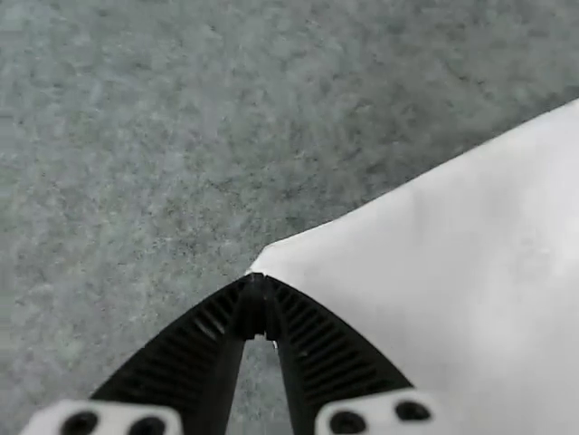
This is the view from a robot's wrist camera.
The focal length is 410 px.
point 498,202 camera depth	0.16 m
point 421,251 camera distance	0.16 m
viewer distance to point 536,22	0.18 m
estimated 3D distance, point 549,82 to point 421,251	0.10 m
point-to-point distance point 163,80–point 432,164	0.12 m
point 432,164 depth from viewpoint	0.18 m
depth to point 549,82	0.18 m
